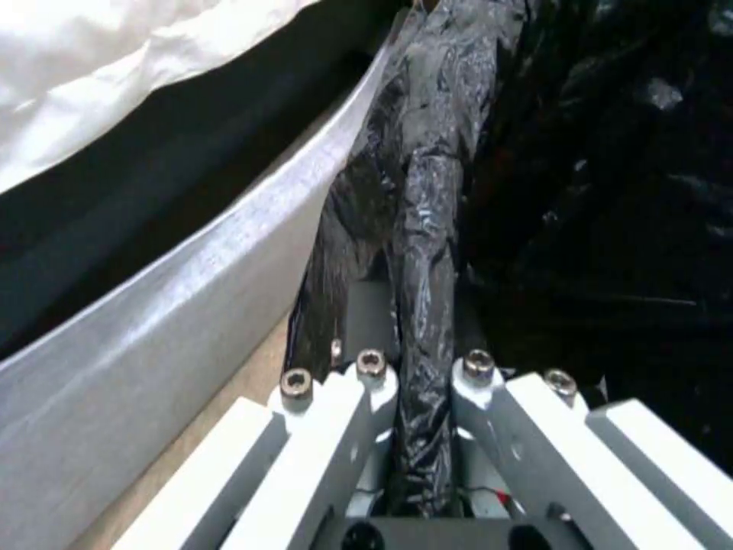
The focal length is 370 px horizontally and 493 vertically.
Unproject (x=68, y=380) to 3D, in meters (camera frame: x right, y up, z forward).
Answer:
(-0.235, -0.063, 0.288)

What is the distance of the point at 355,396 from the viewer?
78 millimetres

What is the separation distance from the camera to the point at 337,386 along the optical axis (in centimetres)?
8.1

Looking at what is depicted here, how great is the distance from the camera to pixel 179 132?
1.043ft

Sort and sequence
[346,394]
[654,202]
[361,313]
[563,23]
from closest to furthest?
[346,394] → [361,313] → [563,23] → [654,202]

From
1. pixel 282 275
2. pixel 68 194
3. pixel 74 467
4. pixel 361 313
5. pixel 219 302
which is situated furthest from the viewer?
pixel 282 275

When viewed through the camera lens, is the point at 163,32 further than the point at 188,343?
No

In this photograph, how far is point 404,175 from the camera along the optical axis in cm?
10.7

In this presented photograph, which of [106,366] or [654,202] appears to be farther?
[106,366]

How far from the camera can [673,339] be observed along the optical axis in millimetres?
205

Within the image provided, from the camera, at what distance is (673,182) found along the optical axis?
175 millimetres

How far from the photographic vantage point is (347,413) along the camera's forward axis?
7.4 cm

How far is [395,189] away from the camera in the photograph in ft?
0.387

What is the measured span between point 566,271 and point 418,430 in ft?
0.549

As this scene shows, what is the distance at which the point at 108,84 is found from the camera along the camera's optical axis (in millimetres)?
233

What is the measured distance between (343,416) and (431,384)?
25mm

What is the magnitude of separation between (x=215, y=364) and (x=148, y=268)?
0.121m

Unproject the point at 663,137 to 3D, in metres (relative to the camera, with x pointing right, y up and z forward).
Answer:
(0.138, 0.047, 0.169)

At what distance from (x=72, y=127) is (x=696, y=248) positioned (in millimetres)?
352

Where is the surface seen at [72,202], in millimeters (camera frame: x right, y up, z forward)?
(-209, 38, 260)

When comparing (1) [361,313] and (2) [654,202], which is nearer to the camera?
(1) [361,313]

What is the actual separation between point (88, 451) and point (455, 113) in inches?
14.64

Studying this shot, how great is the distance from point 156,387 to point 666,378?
1.340ft
